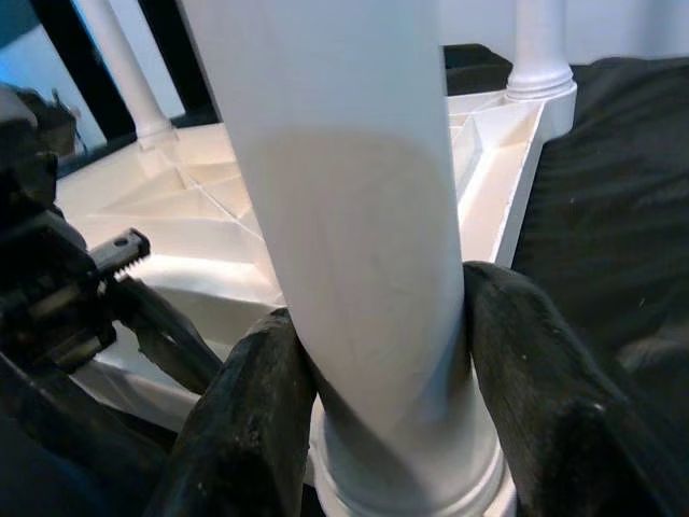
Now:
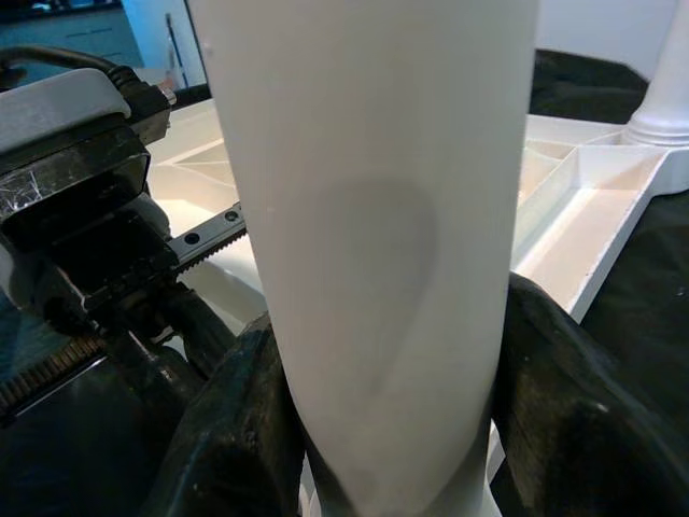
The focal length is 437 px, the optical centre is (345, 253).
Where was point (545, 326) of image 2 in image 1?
on the gripper
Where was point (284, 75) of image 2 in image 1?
out of view
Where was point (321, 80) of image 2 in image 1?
out of view
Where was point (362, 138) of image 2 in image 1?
out of view
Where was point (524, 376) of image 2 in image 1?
on the gripper
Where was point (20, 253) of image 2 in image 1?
out of view
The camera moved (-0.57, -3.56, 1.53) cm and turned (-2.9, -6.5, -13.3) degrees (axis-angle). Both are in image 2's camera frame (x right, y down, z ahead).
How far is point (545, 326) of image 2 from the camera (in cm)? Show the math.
Match in image 1: it moves with the camera, so can't triangulate
Estimated depth ≈ 6.5 cm
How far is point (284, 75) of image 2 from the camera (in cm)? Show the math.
Match in image 1: out of view, so can't triangulate
Estimated depth ≈ 5.2 cm
